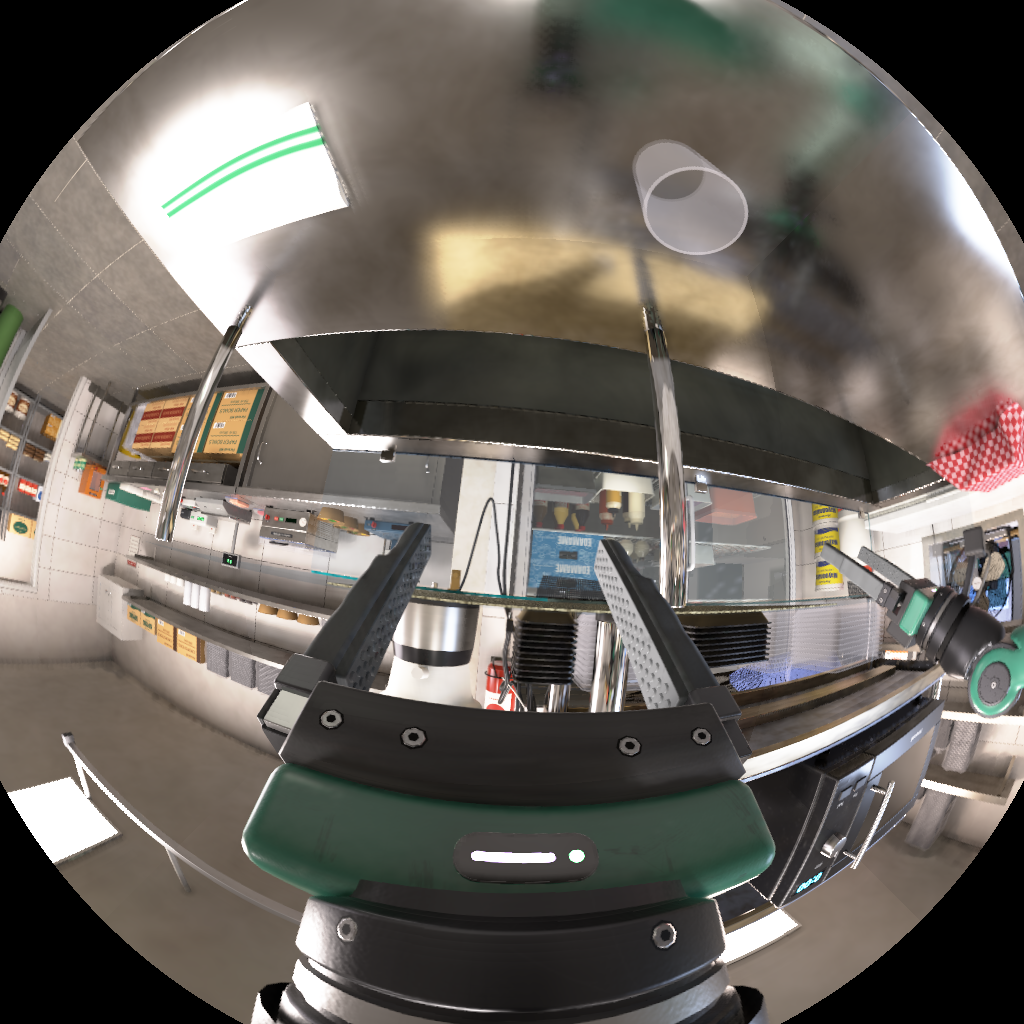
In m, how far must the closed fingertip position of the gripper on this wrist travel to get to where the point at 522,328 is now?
0.26

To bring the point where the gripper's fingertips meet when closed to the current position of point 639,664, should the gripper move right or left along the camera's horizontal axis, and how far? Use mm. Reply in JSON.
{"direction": "right", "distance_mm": 39}

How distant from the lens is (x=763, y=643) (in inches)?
15.37

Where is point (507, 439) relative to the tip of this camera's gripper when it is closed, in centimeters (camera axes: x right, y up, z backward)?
(-0.9, 14.8, -45.2)

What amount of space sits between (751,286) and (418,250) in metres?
0.29

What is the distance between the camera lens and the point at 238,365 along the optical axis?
5.627 feet

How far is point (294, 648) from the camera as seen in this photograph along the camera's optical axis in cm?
196.8

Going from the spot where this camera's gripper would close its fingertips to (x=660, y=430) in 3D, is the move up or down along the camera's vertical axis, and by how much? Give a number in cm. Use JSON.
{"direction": "up", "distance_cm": 8.6}

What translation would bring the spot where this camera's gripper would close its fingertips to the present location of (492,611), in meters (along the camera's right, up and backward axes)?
(-0.073, -0.347, -1.074)

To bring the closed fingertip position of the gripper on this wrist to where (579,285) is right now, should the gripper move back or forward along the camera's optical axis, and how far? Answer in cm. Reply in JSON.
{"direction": "forward", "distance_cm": 9.1}

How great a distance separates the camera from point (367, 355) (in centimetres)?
63.3

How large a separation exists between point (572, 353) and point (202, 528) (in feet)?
10.21

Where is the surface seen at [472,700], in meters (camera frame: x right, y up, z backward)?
(-0.059, -0.281, -0.466)

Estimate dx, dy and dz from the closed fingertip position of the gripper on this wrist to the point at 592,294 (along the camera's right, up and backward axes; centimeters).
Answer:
(7.1, 21.3, -9.9)

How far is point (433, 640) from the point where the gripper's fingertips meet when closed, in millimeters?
324

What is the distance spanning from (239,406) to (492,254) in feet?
7.49

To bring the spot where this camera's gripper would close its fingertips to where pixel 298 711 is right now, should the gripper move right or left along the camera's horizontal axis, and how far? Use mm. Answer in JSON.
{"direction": "left", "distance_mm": 46}

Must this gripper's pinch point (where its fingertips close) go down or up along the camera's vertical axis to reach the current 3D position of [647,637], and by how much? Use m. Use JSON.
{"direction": "down", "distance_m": 0.022}

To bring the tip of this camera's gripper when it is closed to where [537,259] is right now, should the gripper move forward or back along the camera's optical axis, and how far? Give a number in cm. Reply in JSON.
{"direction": "forward", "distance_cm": 6.7}

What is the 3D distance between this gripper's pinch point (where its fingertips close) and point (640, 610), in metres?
0.07
